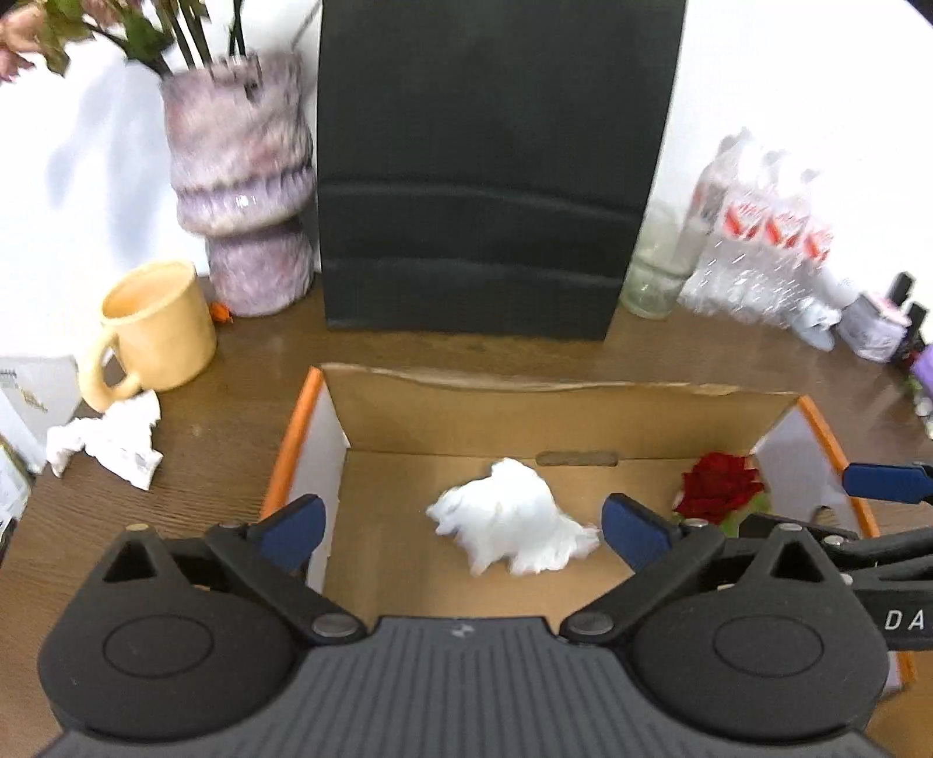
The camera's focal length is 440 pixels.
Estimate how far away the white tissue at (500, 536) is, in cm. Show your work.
True size ≈ 5.8 cm
Edge pixels: (470, 564), (550, 493)
Size in pixels = √((550 - 470)² + (564 - 493)²) = 107 px
Depth = focal length · true size / size in pixels = 440 · 5.8 / 107 = 23.9 cm
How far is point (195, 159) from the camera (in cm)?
25.5
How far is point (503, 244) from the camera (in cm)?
33.1
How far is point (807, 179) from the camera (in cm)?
34.4
